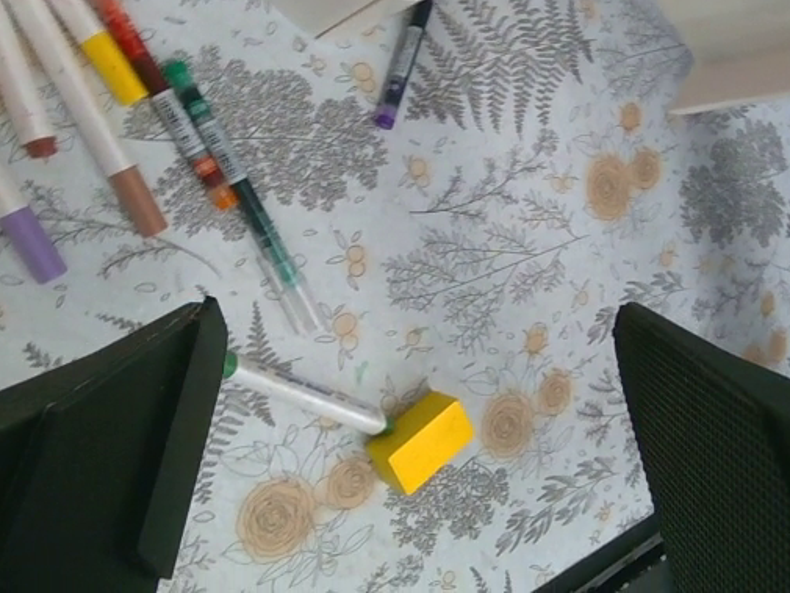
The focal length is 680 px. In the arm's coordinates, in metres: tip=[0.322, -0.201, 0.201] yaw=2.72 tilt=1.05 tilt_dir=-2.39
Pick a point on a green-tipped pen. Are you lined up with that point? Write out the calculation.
Green-tipped pen: pixel (301, 388)
Spot straight below the gripper: (189, 284)
Gap right in the picture ~ 0.051 m
Gap up in the picture ~ -0.050 m
Picture right, in the arm's axes = (cos(yaw), sin(yaw)) = (cos(2.72), sin(2.72)) = (-0.912, 0.409)
Picture up, in the arm's axes = (-sin(yaw), cos(yaw)) = (-0.409, -0.912)
Move = gap right * picture right + gap up * picture up = 0.051 * (-0.912, 0.409) + (-0.050) * (-0.409, -0.912) = (-0.026, 0.066) m
Goal = tip + move = (0.322, -0.201) + (-0.026, 0.066) = (0.296, -0.135) m
Distance to move = sqrt((-0.026)**2 + 0.066**2) = 0.071 m
Lined up (within 0.02 m)? 0.071 >= 0.02, so no
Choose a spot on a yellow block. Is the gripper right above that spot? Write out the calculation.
Yellow block: pixel (420, 442)
Spot straight below the gripper: (189, 284)
Gap right in the picture ~ 0.110 m
Gap up in the picture ~ -0.081 m
Picture right, in the arm's axes = (cos(yaw), sin(yaw)) = (cos(2.72), sin(2.72)) = (-0.912, 0.409)
Picture up, in the arm's axes = (-sin(yaw), cos(yaw)) = (-0.409, -0.912)
Move = gap right * picture right + gap up * picture up = 0.110 * (-0.912, 0.409) + (-0.081) * (-0.409, -0.912) = (-0.067, 0.119) m
Goal = tip + move = (0.322, -0.201) + (-0.067, 0.119) = (0.255, -0.082) m
Distance to move = sqrt((-0.067)**2 + 0.119**2) = 0.137 m
Lined up (within 0.02 m)? 0.137 >= 0.02, so no
